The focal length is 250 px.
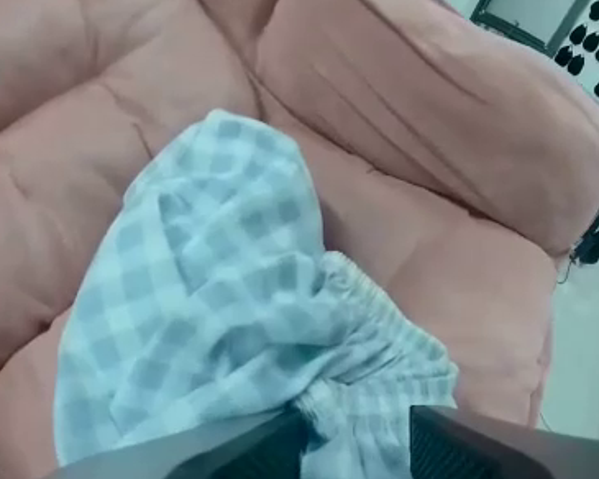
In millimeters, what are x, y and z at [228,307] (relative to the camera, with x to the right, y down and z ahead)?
(-29, 26, 97)

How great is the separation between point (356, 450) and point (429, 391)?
4.9cm

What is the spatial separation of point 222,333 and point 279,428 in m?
0.040

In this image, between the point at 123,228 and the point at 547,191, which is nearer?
the point at 123,228

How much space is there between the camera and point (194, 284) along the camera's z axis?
4.36 inches

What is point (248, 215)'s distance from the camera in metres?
0.124

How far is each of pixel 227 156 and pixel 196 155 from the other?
0.027 meters

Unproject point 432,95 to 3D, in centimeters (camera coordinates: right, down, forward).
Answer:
(10.8, -12.9, 18.6)

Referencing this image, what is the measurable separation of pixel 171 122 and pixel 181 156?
0.077m

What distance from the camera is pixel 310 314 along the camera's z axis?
0.368 ft

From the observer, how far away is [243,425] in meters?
0.066

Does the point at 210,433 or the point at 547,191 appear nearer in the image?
the point at 210,433

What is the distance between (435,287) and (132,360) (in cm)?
20.8

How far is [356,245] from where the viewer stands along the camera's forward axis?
20.7 centimetres

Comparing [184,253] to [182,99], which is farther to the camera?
[182,99]

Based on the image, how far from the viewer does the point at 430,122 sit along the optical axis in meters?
0.197

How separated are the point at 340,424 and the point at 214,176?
0.143 metres

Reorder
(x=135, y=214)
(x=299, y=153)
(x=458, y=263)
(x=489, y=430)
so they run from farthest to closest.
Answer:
(x=458, y=263) → (x=299, y=153) → (x=135, y=214) → (x=489, y=430)

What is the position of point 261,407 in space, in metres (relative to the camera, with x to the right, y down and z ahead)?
(-0.019, 0.071, 0.092)

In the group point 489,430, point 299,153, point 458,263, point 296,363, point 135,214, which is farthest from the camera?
point 458,263

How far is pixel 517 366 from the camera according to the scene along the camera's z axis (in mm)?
140

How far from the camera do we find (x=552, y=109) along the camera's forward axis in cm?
13.5

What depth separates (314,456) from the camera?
0.274 feet
